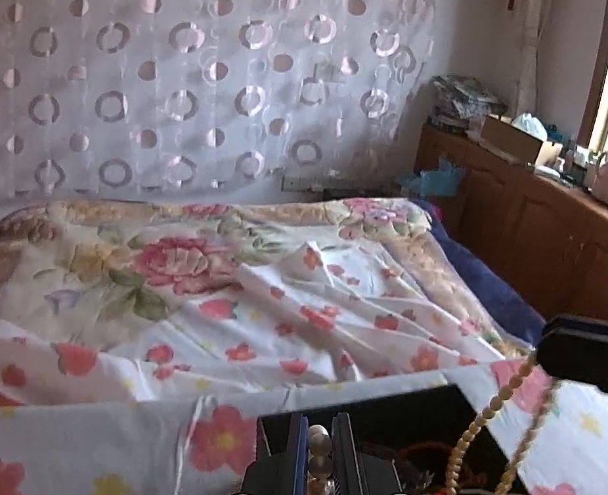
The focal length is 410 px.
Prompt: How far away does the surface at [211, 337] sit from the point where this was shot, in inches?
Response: ~28.2 in

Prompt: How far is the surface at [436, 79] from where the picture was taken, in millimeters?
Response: ~2002 mm

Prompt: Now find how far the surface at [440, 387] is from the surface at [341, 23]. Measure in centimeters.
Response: ~190.3 cm

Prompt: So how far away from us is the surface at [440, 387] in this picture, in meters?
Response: ~0.224 m

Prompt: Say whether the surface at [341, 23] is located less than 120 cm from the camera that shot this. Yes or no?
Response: no

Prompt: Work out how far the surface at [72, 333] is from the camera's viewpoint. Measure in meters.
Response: ~0.664 m

